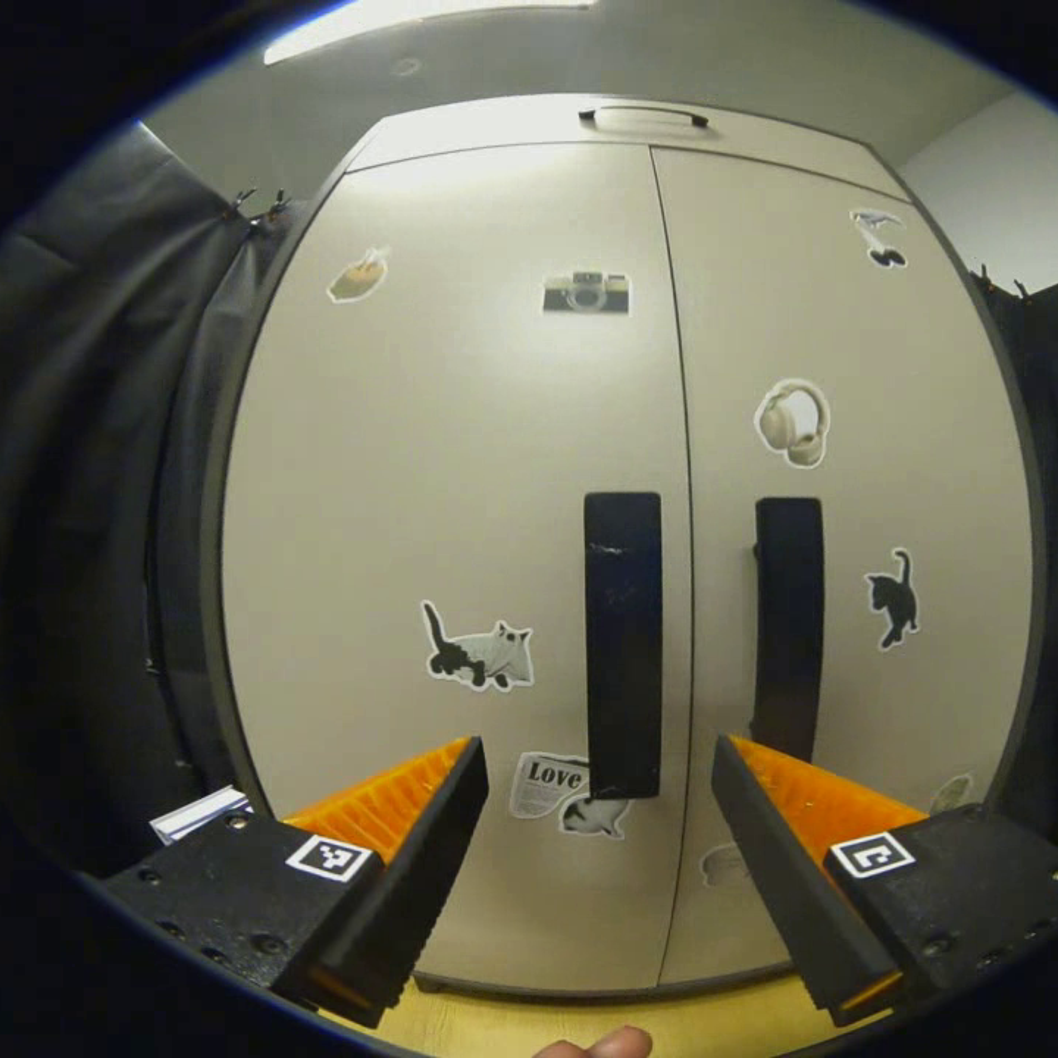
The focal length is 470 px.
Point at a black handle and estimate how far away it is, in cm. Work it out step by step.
Pixel: (617, 512)
Edges: (586, 646), (661, 645)
Apparent size = sqrt((661 - 586)**2 + (646 - 645)**2) = 75 px
Real size ~ 2.7 cm
Depth = focal length * real size / apparent size = 470 * 2.7 / 75 = 16.9 cm
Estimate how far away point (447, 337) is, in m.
0.21
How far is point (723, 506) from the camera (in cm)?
20.8
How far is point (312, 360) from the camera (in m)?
0.20
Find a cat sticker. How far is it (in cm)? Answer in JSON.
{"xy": [479, 659], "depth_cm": 19.4}
